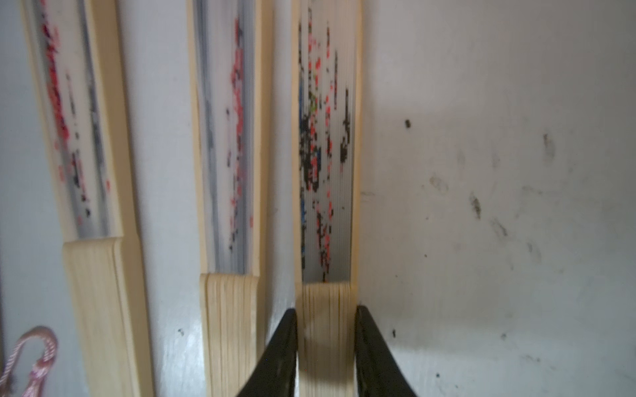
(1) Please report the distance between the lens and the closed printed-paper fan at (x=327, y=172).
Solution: 8.7 centimeters.
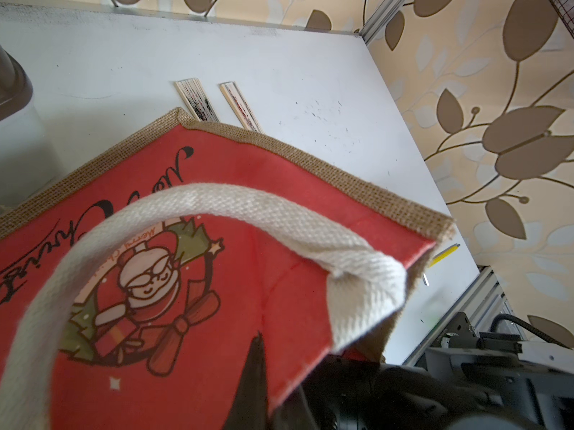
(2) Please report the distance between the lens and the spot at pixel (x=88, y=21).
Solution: 33.9 centimeters.
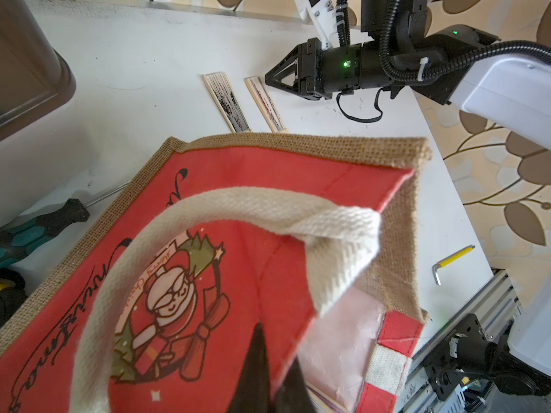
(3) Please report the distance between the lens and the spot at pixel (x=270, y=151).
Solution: 14.1 centimeters.
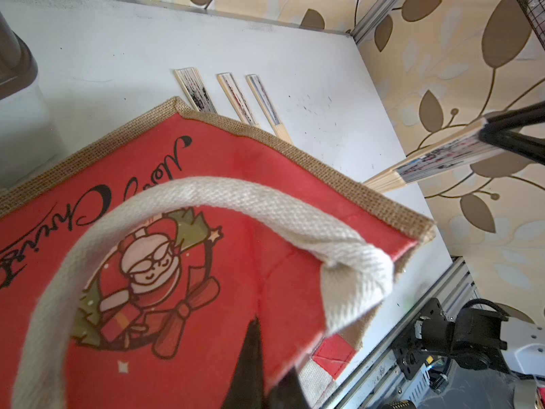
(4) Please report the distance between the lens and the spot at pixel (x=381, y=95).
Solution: 75.2 centimeters.
